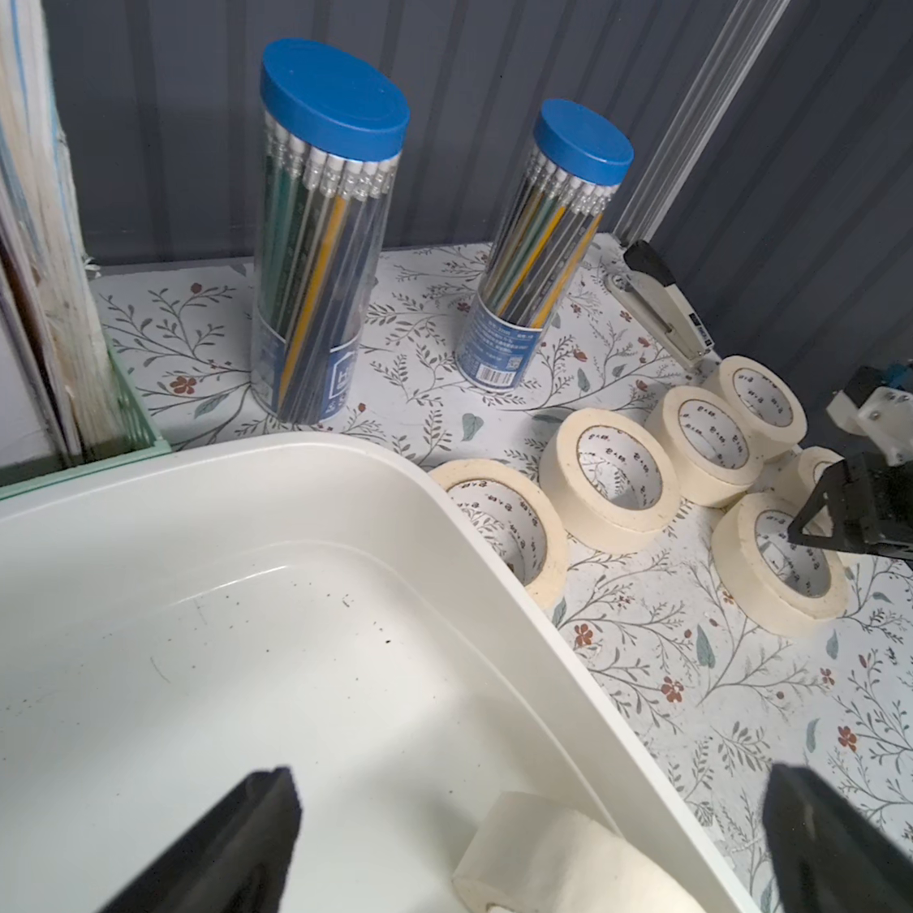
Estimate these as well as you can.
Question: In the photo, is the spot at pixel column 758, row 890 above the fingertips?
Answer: No.

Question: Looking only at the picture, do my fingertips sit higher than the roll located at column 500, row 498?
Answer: No.

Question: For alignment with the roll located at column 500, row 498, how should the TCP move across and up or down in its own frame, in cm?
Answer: It's 1.6 centimeters to the left and 9.9 centimeters down.

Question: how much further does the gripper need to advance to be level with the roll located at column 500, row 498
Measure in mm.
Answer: 288 millimeters in the pointing direction.

